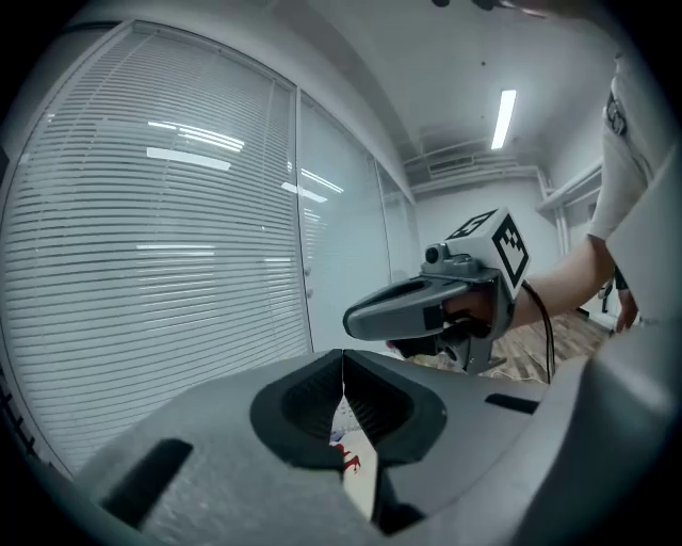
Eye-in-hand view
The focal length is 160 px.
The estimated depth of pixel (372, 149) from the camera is 4.9 feet.
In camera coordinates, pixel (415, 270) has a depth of 8.4 feet.
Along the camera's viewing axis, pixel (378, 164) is 5.4 feet out.
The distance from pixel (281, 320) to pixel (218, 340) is 0.8 feet.
